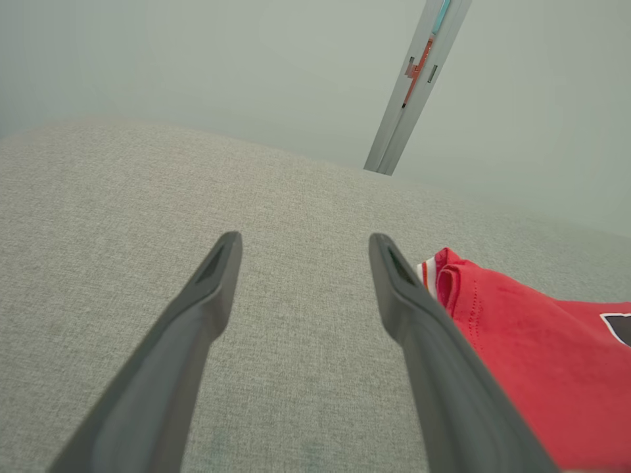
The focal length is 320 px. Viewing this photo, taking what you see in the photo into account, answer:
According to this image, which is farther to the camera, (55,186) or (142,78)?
(142,78)

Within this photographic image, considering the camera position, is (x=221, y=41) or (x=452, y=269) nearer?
(x=452, y=269)

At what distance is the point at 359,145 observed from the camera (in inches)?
29.83

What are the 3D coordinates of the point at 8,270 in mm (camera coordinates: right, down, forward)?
(-201, 23, 191)

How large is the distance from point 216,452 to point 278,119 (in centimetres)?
67.8

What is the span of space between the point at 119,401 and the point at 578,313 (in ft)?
1.057

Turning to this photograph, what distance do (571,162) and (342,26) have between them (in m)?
0.631

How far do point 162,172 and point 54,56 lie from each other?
61.3cm

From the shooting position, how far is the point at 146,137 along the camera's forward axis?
14.88 inches

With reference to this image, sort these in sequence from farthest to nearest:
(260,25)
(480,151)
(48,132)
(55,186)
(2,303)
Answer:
1. (480,151)
2. (260,25)
3. (48,132)
4. (55,186)
5. (2,303)

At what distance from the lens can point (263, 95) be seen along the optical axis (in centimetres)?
68.7

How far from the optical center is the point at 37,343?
0.165m

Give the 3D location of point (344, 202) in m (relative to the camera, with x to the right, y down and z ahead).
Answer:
(0.032, -0.039, 0.358)

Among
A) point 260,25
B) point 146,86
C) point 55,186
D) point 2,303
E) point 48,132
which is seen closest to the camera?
point 2,303

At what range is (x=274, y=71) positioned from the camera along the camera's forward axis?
66.0cm

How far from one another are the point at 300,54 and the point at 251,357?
2.082 feet

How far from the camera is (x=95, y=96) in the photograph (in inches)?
26.81

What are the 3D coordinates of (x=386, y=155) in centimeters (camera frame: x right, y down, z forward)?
(17.1, -19.7, 77.4)

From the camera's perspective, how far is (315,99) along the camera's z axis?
69.4 cm

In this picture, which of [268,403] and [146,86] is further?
[146,86]

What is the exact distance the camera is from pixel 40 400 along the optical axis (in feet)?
0.486

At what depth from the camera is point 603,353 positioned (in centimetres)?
22.0

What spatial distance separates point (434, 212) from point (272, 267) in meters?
0.241
